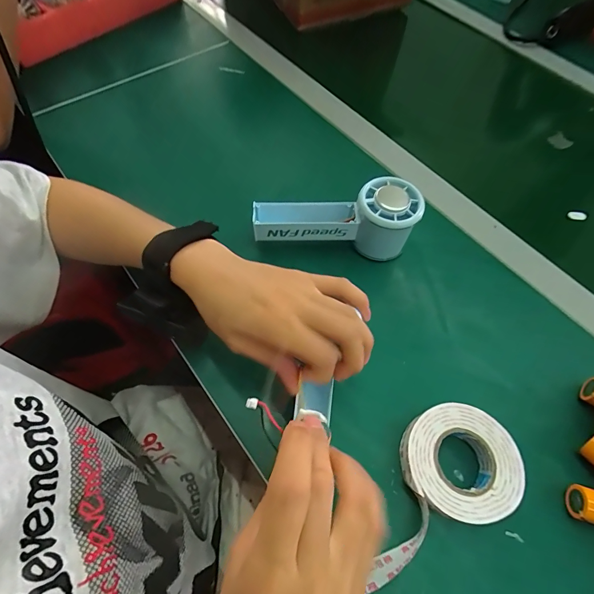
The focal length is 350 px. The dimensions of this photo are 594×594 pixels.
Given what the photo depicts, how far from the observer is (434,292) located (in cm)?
33.3

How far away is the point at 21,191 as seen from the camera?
0.934 ft

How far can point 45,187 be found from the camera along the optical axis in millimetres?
295

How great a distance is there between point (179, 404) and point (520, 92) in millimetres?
808

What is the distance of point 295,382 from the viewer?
0.226 meters

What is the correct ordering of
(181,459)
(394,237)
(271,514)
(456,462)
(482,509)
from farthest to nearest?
1. (181,459)
2. (394,237)
3. (456,462)
4. (482,509)
5. (271,514)

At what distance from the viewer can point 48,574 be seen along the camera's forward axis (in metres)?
0.162

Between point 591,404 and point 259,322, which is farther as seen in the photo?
point 591,404

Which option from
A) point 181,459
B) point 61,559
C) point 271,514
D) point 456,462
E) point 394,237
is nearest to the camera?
point 271,514

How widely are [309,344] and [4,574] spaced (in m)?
0.174

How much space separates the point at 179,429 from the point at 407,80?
0.833 metres

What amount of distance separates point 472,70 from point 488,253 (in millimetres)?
515

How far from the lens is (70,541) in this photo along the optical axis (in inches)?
7.01

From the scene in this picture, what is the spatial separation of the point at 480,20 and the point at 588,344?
572mm

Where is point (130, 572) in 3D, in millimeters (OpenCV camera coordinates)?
(-91, 151, 192)

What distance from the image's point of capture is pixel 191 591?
0.264 metres

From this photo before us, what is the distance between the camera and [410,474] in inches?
9.62

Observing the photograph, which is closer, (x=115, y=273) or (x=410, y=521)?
(x=410, y=521)

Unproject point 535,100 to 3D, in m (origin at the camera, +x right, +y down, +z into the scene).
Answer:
(0.450, -0.370, 0.663)

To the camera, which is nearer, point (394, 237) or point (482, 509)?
point (482, 509)

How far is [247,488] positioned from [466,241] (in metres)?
0.366

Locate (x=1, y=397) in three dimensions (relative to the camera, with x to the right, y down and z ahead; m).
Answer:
(-0.162, 0.055, 0.193)

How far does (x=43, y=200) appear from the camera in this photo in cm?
29.2
